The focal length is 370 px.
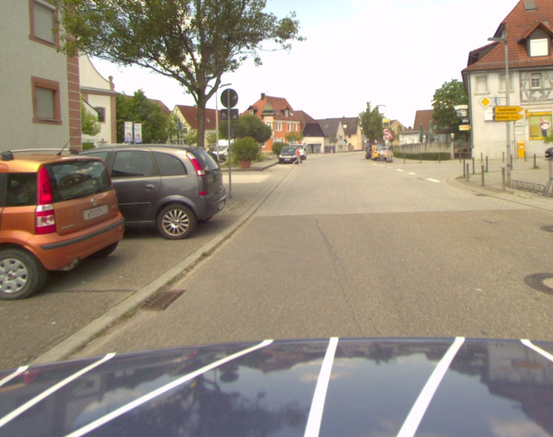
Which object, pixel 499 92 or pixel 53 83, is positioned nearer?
pixel 53 83

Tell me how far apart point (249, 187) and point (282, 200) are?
408 cm

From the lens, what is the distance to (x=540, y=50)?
25.3m

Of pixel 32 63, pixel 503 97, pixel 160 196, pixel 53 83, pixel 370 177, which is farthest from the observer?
pixel 503 97

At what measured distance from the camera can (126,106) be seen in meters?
72.5

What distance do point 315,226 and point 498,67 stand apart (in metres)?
27.2

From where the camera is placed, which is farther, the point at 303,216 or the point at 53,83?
the point at 53,83

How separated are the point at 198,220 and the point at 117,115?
219ft

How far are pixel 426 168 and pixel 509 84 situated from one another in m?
12.7

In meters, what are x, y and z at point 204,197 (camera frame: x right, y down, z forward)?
(-1.18, -0.40, 6.69)

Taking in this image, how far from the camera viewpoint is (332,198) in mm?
12218

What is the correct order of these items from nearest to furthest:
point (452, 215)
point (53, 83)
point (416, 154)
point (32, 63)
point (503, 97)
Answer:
point (452, 215) → point (32, 63) → point (53, 83) → point (503, 97) → point (416, 154)

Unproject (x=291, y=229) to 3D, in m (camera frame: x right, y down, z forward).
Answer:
(0.37, 0.20, 7.79)

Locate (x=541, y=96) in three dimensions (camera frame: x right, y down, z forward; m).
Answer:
(21.01, -9.35, 25.41)

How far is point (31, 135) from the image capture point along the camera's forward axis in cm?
1248

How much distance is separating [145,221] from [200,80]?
4.29 metres

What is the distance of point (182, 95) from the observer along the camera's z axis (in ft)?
29.7

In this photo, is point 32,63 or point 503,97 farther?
point 503,97

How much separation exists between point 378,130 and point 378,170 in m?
21.4

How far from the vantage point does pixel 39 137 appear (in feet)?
42.0

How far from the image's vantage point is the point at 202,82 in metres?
9.33

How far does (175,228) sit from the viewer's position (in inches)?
261

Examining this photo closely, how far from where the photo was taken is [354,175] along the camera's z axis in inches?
742
